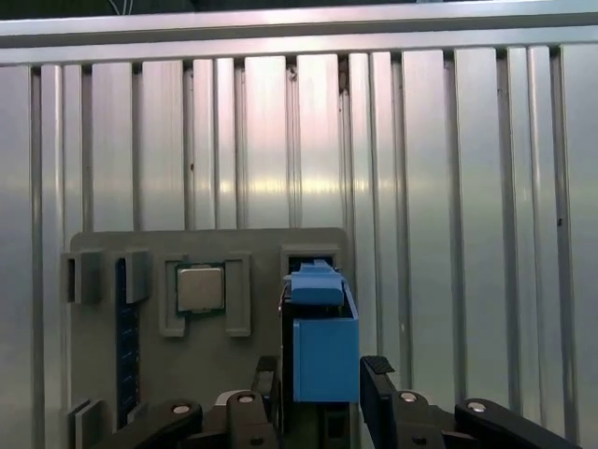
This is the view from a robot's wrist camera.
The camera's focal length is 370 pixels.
### If I'm looking through this camera, how far away is the point at 233,63? In cm, please. Roughly is fine.
28cm

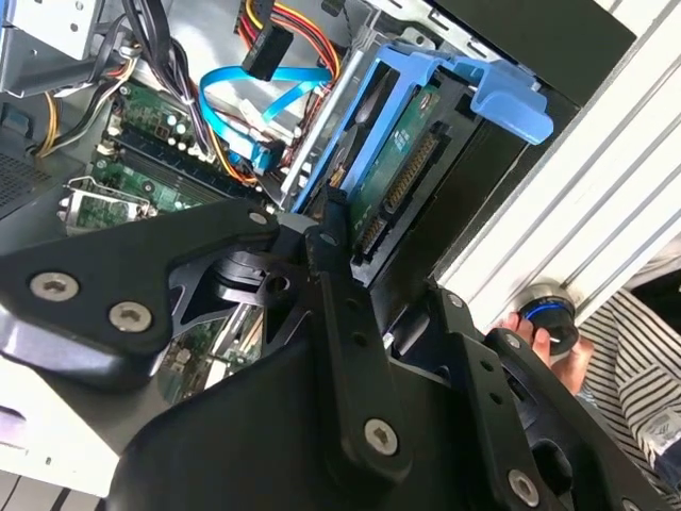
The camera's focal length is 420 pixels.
### If I'm looking through this camera, how far away is the point at 632,317? In cm, please. Roughly is fine.
68cm

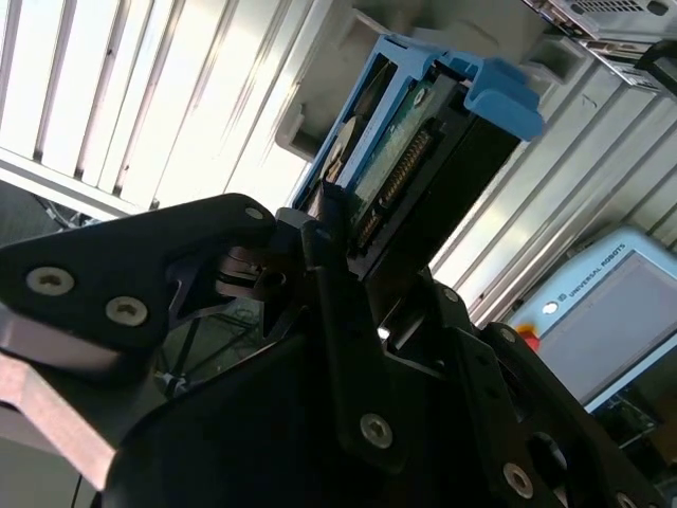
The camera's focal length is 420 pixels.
### If I'm looking through this camera, how far away is the point at 148,340? In cm, please. Roughly is fine.
7cm

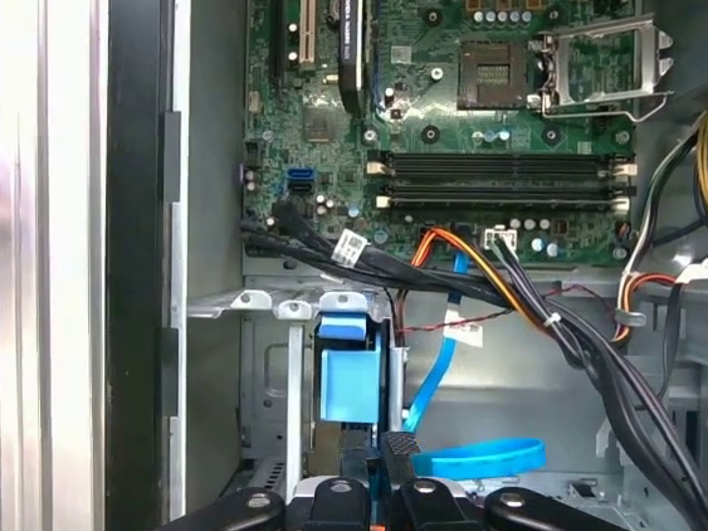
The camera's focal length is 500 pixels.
### If I'm looking through this camera, how far away is the point at 308,32? In cm, please. Roughly is fine.
31cm

